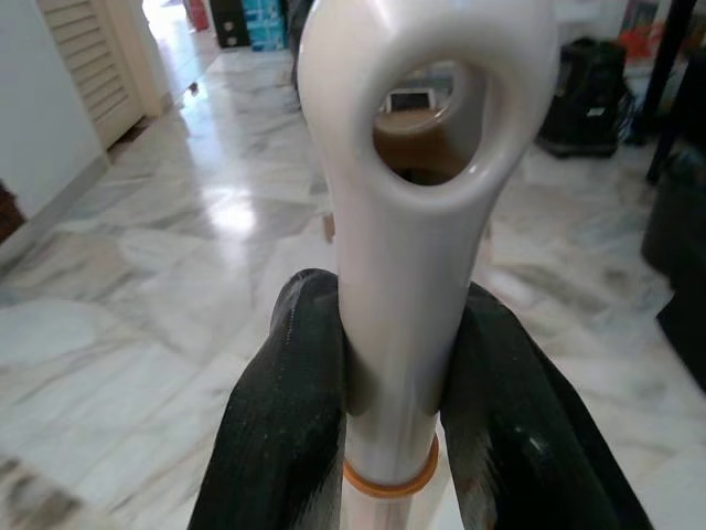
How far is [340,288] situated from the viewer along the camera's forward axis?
7.3 centimetres

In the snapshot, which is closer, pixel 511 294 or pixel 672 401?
pixel 672 401

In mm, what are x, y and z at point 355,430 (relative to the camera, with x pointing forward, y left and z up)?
(85, 1, -32)

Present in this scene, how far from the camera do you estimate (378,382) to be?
0.077m

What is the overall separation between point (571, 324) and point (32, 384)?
127.2 cm

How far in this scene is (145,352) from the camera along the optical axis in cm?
109.5

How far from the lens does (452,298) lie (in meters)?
0.068

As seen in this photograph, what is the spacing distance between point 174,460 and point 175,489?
5.7cm

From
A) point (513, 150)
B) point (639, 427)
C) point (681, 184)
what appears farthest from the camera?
point (681, 184)

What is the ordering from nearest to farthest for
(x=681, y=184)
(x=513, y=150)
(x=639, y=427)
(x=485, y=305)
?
1. (x=513, y=150)
2. (x=485, y=305)
3. (x=639, y=427)
4. (x=681, y=184)

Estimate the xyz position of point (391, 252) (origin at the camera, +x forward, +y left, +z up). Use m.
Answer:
(0.062, -0.004, 0.001)

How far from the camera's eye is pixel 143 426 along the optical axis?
936 mm

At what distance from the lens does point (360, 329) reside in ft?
0.234

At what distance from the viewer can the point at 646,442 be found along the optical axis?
84.0 cm

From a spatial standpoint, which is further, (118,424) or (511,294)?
(511,294)

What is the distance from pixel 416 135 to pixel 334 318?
3.1 cm

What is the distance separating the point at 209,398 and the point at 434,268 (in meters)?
1.019

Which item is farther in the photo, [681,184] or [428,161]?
[681,184]

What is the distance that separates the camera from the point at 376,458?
0.095 m

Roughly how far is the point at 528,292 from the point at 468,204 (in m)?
1.196

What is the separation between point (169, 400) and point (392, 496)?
1.003 m

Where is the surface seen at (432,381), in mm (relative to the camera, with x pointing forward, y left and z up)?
(79, -13, -21)

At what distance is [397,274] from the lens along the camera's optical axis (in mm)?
63
